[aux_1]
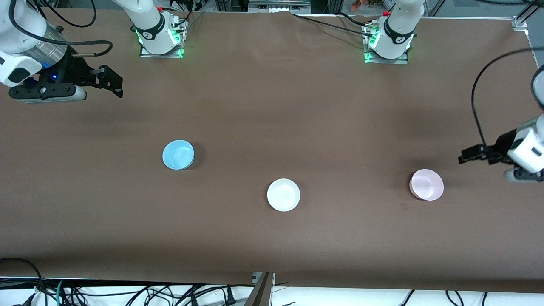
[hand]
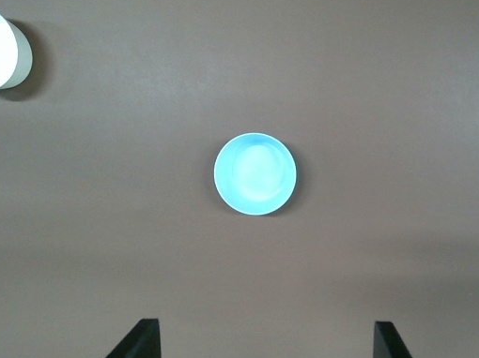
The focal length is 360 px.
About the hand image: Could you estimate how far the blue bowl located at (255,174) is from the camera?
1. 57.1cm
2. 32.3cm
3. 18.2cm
1. 57.1cm
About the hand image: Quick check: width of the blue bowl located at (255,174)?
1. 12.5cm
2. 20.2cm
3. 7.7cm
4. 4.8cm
1. 12.5cm
